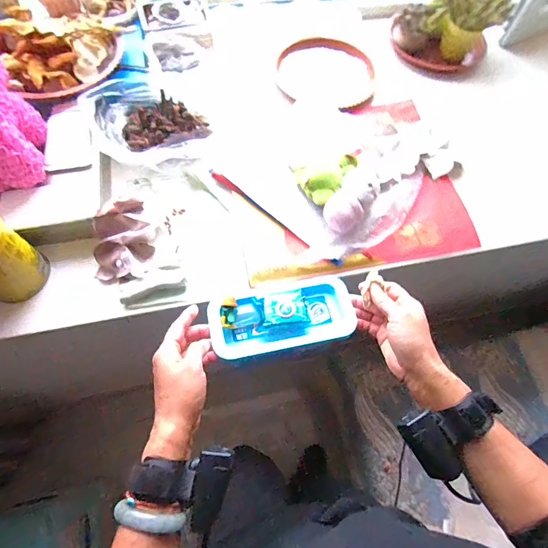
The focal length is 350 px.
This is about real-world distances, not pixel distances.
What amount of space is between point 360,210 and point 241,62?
478 mm

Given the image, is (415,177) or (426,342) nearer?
(426,342)

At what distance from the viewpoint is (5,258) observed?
0.513 m

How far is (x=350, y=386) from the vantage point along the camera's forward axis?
99.7 centimetres

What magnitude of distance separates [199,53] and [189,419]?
2.505 feet

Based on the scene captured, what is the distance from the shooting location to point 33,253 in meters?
0.571

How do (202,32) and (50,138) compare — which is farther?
(202,32)

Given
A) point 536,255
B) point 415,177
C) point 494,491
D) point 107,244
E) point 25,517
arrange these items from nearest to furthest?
1. point 494,491
2. point 107,244
3. point 415,177
4. point 25,517
5. point 536,255

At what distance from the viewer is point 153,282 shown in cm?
59.0

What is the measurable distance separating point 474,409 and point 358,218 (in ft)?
1.172

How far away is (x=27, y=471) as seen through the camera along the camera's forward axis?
0.916m

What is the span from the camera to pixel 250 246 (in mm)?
637

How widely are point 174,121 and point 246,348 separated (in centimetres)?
50.7

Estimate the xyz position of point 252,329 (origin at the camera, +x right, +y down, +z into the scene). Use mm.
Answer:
(-27, 69, 442)

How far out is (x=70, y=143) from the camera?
0.638 m

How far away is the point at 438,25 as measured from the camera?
84.9 centimetres

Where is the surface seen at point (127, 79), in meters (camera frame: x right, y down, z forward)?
(-0.288, -0.383, 0.696)

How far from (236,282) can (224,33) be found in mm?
598

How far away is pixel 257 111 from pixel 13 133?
437 mm

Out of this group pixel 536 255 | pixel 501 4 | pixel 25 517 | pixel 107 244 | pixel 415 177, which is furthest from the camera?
pixel 536 255

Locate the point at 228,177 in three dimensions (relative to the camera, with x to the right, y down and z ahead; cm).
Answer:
(-8.9, -18.8, 68.8)

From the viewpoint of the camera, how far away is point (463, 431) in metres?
0.356

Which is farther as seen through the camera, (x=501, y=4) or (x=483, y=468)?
(x=501, y=4)
